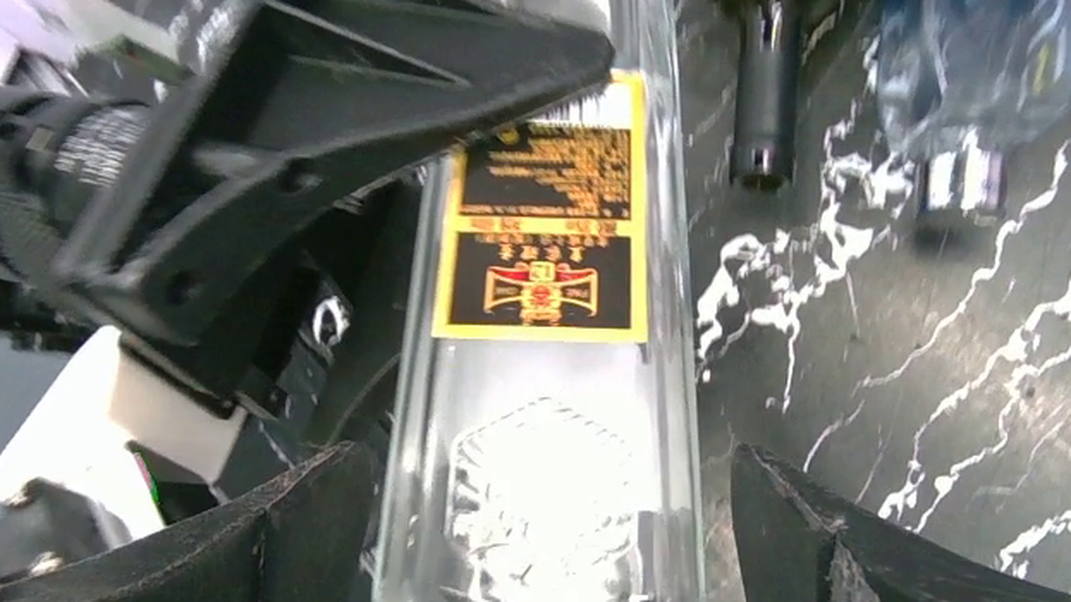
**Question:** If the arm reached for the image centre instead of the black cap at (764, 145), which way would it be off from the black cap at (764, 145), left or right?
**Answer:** Left

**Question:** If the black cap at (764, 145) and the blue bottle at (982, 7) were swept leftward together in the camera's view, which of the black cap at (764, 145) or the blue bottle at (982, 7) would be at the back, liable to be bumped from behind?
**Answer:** The blue bottle

